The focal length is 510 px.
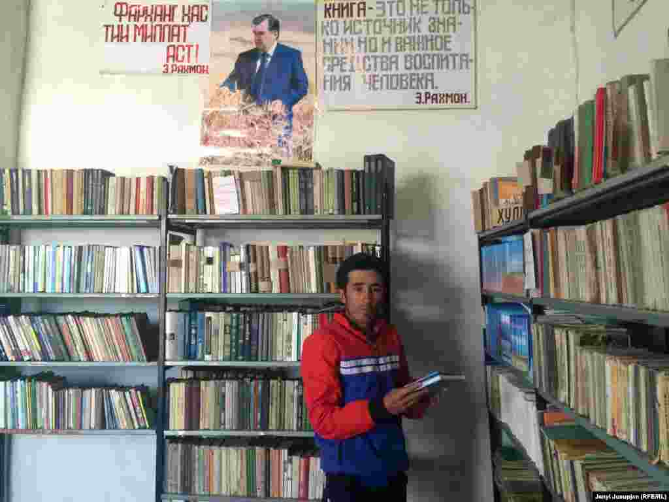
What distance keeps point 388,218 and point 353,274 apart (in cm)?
76

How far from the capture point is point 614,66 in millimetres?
2881

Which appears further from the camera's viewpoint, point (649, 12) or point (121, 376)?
point (121, 376)

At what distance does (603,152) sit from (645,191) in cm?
22

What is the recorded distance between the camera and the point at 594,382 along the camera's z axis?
1.54 m

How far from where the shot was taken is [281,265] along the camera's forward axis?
9.21 feet

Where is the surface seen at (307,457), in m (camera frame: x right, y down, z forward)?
(-0.15, 1.12, 2.74)

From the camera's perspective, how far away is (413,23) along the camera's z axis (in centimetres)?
329

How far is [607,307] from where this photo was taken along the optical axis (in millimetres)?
1424

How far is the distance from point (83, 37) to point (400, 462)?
11.0ft

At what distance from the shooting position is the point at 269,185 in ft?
9.36

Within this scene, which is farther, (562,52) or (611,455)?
(562,52)

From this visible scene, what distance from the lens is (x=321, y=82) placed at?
3.32 metres

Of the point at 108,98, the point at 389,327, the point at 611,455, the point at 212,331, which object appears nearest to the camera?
the point at 611,455

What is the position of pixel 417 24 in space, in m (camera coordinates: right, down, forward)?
(0.54, -1.47, 3.29)

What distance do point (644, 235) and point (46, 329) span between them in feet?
9.76

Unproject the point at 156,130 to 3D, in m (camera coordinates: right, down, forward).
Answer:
(-1.18, -0.80, 3.36)

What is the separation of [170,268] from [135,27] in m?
1.78

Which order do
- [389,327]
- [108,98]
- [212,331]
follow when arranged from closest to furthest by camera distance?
1. [389,327]
2. [212,331]
3. [108,98]

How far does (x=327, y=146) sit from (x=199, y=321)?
53.8 inches

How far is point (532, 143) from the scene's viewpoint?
320cm

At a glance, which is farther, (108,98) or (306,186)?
(108,98)

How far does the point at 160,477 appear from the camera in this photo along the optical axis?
276 centimetres
